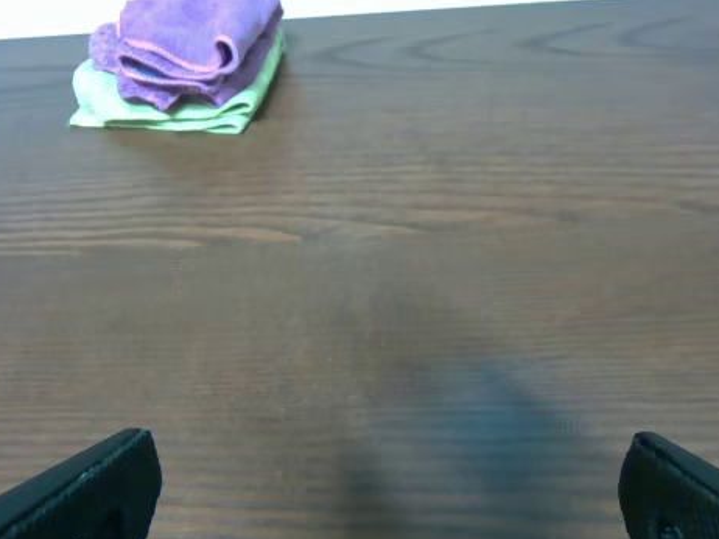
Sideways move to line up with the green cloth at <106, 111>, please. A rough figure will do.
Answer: Left: 9 inches
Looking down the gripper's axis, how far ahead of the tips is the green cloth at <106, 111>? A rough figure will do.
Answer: 14 inches
